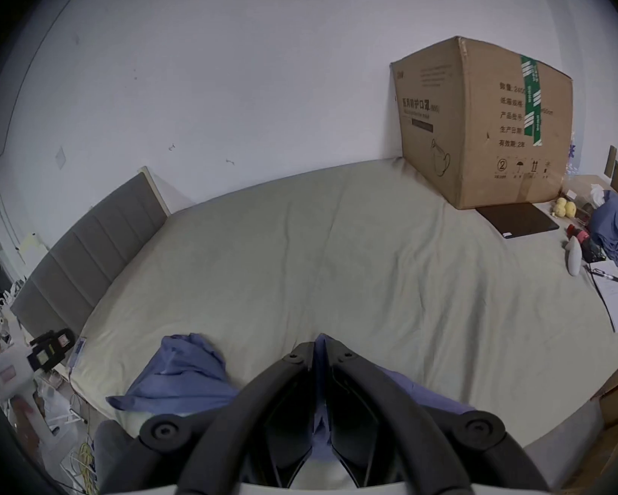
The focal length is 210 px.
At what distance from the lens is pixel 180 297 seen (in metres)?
0.530

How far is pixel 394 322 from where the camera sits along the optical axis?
1.086ft

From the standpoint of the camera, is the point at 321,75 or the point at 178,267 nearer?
the point at 178,267

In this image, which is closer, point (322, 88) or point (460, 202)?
point (460, 202)

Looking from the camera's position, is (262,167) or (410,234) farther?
(262,167)

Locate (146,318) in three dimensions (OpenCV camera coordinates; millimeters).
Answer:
(-484, 204, 495)

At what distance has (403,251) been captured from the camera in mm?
456

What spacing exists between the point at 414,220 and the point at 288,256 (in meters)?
0.355

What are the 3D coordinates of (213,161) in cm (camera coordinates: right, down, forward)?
(-54.1, -47.9, 107.2)

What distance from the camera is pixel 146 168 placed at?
42.36 inches

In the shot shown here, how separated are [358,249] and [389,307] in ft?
0.587

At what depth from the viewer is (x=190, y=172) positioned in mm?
1109

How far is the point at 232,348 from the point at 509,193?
86.7 centimetres

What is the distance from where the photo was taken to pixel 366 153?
3.337ft

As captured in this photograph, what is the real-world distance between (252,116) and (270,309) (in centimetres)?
94.6

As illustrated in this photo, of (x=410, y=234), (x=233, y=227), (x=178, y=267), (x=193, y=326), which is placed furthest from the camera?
(x=233, y=227)

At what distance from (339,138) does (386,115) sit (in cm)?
26.7

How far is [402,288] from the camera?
380 millimetres

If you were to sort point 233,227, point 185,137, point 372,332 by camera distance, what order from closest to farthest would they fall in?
point 372,332 < point 233,227 < point 185,137

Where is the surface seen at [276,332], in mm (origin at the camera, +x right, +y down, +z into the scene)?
(-61, 157, 376)

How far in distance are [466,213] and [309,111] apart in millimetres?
820

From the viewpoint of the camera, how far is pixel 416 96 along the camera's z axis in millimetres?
605

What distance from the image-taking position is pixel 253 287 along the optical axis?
490 mm
